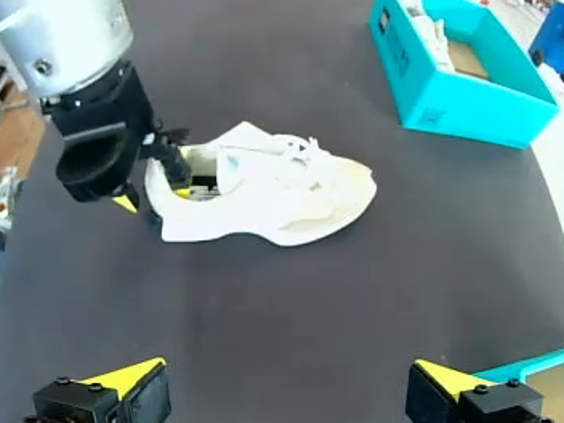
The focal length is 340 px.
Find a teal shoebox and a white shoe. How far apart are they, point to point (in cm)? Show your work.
Teal shoebox: pixel (503, 109), depth: about 46.8 cm
White shoe: pixel (284, 189), depth: about 36.1 cm
Gap in the image plane: about 41.6 cm
Depth gap = 46.8 - 36.1 = 10.7 cm
Straight-line distance = sqrt(gap in the image plane^2 + depth gap^2) = sqrt(41.6^2 + 10.7^2) = 43.0 cm
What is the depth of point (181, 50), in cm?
57.1
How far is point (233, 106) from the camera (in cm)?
51.9
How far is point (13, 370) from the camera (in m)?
0.323
